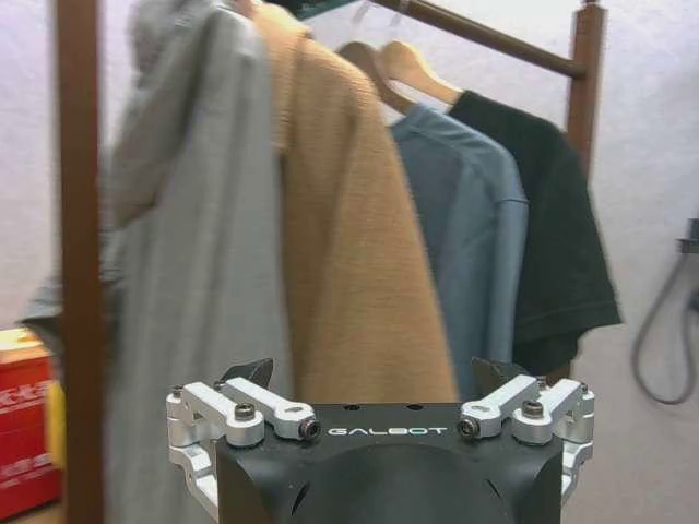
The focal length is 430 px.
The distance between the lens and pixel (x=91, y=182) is 269 mm.
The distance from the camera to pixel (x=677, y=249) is 843 mm.
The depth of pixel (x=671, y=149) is 833 mm.
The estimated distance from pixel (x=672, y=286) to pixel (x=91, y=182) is 989 mm.
